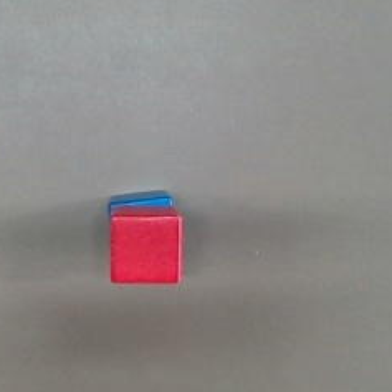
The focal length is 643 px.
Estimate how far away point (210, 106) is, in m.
0.529
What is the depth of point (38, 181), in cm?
54.0
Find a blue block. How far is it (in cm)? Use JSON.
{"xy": [143, 200], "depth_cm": 49.9}
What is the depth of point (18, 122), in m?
0.533
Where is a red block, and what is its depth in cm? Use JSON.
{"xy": [144, 250], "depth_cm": 44.9}
